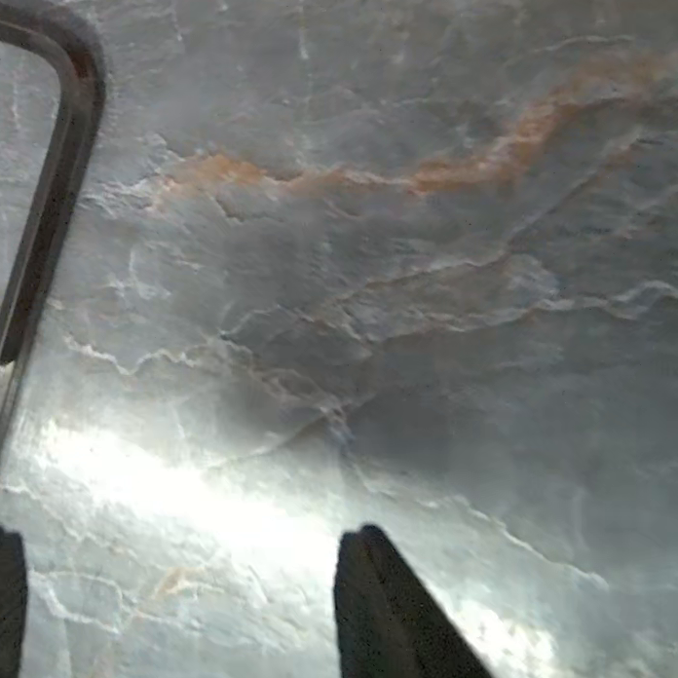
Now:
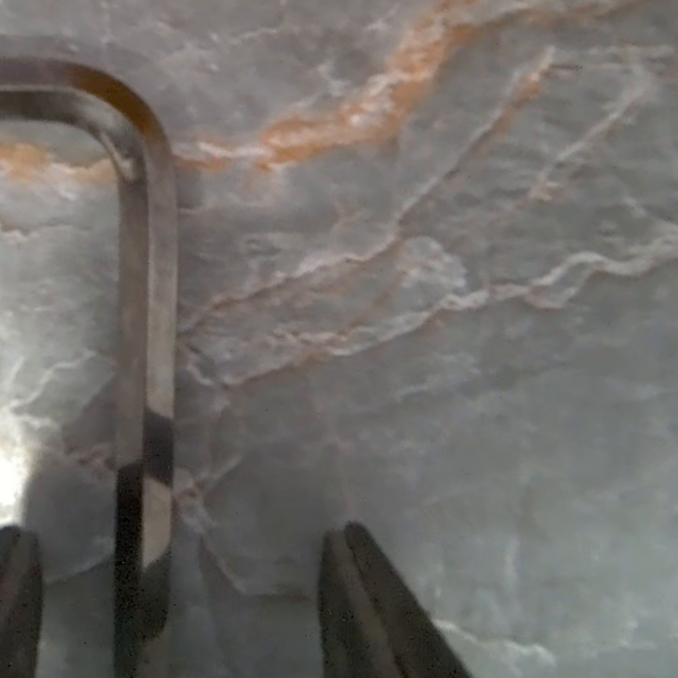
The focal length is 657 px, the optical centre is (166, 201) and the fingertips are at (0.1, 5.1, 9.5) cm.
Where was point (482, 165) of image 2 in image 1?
[577, 207]
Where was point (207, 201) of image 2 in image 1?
[368, 212]
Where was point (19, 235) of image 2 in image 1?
[237, 221]
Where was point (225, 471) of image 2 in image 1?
[364, 401]
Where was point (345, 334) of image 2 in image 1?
[461, 317]
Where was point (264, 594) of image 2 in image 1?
[385, 494]
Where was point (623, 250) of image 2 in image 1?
out of view
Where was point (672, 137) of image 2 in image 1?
out of view
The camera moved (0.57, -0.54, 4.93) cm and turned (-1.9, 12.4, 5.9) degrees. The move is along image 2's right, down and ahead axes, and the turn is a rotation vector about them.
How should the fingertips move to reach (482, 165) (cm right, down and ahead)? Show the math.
In image 1: (577, 207)
Lens distortion: small
Without the rotation = (577, 207) rotated by (1.9, -12.4, -5.9) degrees = (398, 154)
Disparity in x = 398 − 482 = -84 px
Pixels from centre = 398 − 166 = 232 px
Depth = (focal length × move right − pixels from centre × move ahead) / disparity = (657 × 0.57 − 232 × 4.93) / (-84) = (374.49 − 1143.76) / (-84) = -769.27 / (-84) = 9.2 cm
Right of the camera = (x − centre x) × depth / focal length = (482 − 166) × 9.2 / 657 = 4.4 cm
Down from the camera = (y − centre y) × depth / focal length = (165 − 201) × 9.2 / 657 = -0.5 cm
From the fingertips = (right, down, depth) − fingertips = (4.4, -0.5, 9.2) − (0.1, 5.1, 9.5) = (4.3, -5.6, -0.3) cm
Between the fingers? no
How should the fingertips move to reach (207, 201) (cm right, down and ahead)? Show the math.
In image 1: (368, 212)
Lens distortion: small
Without the rotation = (368, 212) rotated by (1.9, -12.4, -5.9) degrees = (219, 177)
Disparity in y = 177 − 201 = -24 px
Pixels from centre = 177 − 201 = -24 px
Depth = (focal length × move down − pixels from centre × move ahead) / disparity = (657 × (-0.54) − (-24) × 4.93) / (-24) = (-354.78 − (-118.32)) / (-24) = -236.46 / (-24) = 9.9 cm
Right of the camera = (x − centre x) × depth / focal length = (207 − 166) × 9.9 / 657 = 0.6 cm
Down from the camera = (y − centre y) × depth / focal length = (201 − 201) × 9.9 / 657 = 0.0 cm
From the fingertips = (right, down, depth) − fingertips = (0.6, 0.0, 9.9) − (0.1, 5.1, 9.5) = (0.5, -5.1, 0.4) cm
Between the fingers? no
